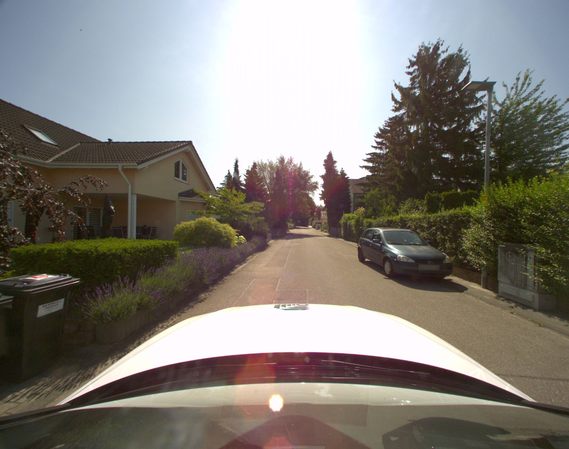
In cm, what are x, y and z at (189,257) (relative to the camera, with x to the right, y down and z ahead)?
(-206, 69, 444)

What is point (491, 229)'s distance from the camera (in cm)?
494

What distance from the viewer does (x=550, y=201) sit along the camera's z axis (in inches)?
150

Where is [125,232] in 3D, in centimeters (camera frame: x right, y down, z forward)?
(-829, 49, 1082)

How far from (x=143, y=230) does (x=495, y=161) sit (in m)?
25.3

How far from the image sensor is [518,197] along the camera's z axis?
451cm

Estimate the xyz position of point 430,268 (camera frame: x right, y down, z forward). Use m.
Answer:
(3.71, 1.17, 5.56)

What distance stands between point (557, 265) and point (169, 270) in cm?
658

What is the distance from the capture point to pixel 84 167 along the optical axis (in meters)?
9.24

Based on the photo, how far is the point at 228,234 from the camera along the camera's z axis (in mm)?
7609

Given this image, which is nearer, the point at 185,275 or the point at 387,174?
the point at 185,275

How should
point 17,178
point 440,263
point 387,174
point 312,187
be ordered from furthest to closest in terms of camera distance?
point 312,187 > point 387,174 > point 440,263 > point 17,178

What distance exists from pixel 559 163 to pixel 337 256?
6.81 metres

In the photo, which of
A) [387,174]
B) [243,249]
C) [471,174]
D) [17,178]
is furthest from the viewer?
[387,174]

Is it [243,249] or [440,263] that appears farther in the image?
[243,249]

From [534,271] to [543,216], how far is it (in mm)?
1021

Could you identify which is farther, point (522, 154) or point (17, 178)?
point (522, 154)

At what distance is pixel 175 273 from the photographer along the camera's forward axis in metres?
3.72

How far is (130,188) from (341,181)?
26793 millimetres

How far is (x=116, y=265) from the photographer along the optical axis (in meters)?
3.05

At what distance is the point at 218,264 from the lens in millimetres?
5308

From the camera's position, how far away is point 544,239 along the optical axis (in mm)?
3844

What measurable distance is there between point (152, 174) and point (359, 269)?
10.8m
